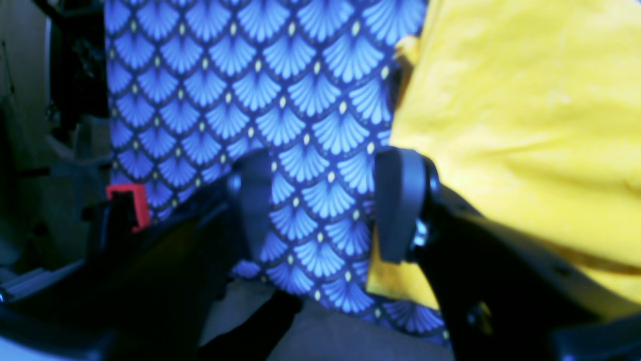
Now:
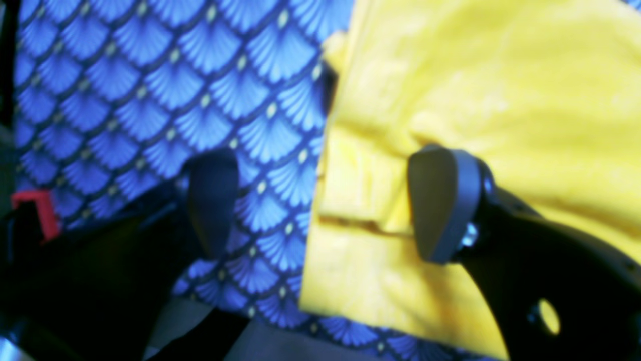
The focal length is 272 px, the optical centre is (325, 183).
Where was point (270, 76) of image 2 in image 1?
[343, 78]
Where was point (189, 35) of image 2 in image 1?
[271, 48]
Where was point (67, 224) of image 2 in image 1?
[158, 213]
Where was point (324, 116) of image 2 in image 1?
[392, 111]
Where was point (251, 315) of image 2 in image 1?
[317, 298]
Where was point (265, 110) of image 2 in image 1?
[337, 107]
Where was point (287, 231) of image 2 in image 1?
[354, 217]
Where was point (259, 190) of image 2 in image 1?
[329, 179]
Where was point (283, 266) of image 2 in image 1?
[349, 251]
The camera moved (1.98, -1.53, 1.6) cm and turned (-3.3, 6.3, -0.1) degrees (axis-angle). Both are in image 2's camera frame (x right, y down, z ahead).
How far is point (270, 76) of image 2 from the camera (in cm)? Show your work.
Match in image 1: (343, 78)
Lens distortion: small
Without the rotation = (343, 78) rotated by (3.3, -6.3, 0.1) degrees = (313, 60)
Shift in x = 313 - 270 = 43 px
Pixels from centre = 313 - 325 = -12 px
Depth = (focal length * move right - pixels from centre * move ahead) / shift = (272 * 1.98 - (-12) * 1.6) / 43 = (538.56 - (-19.2)) / 43 = 557.76 / 43 = 13.0 cm
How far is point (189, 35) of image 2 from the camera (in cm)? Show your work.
Match in image 1: (271, 48)
Lens distortion: small
Without the rotation = (271, 48) rotated by (3.3, -6.3, 0.1) degrees = (237, 23)
Shift in x = 237 - 189 = 48 px
Pixels from centre = 237 - 325 = -88 px
Depth = (focal length * move right - pixels from centre * move ahead) / shift = (272 * 1.98 - (-88) * 1.6) / 48 = (538.56 - (-140.8)) / 48 = 679.36 / 48 = 14.2 cm
